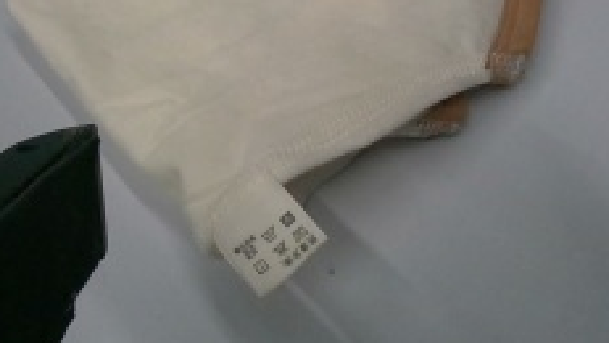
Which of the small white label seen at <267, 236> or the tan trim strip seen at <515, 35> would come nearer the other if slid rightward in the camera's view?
the small white label

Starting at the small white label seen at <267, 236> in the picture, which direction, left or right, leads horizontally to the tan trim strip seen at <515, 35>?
right

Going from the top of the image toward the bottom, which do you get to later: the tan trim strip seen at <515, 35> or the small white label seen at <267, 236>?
the small white label

